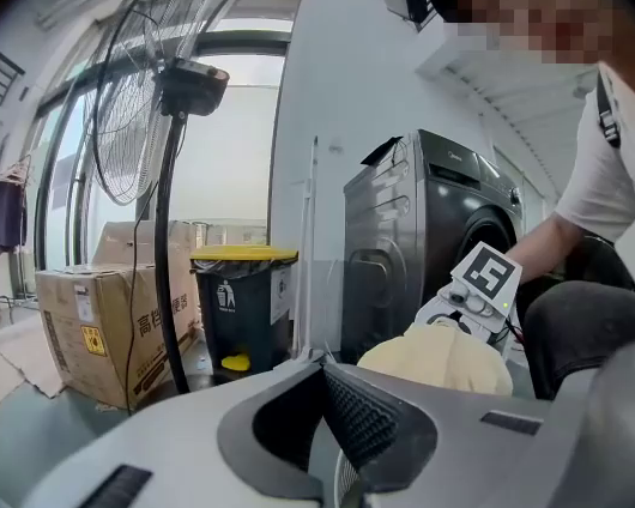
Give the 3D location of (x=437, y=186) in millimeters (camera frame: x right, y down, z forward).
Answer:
(262, -156, 347)

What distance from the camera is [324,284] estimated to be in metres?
0.812

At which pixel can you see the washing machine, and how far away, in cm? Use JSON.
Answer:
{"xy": [419, 245], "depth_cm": 36.3}

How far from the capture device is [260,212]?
1183mm

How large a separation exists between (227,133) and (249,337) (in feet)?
4.485

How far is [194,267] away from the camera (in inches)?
23.14

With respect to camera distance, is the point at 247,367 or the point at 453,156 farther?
the point at 247,367

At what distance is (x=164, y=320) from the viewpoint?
37.5 cm

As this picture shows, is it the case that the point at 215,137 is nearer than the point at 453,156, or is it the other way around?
the point at 453,156

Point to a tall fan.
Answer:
[155, 98]

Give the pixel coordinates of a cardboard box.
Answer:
(96,327)

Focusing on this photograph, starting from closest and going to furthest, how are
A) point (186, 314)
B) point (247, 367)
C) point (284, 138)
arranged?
1. point (247, 367)
2. point (186, 314)
3. point (284, 138)

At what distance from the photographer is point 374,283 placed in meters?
0.544

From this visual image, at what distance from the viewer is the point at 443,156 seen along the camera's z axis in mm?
351

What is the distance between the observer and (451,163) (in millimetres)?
354

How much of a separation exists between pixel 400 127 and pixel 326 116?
1.889 feet

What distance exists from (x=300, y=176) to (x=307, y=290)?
26.45 inches

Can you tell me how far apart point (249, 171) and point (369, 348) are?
1.260m

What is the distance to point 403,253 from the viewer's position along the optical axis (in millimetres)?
416

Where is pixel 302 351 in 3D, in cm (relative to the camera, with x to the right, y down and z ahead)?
(-6.1, 37.4, 63.3)
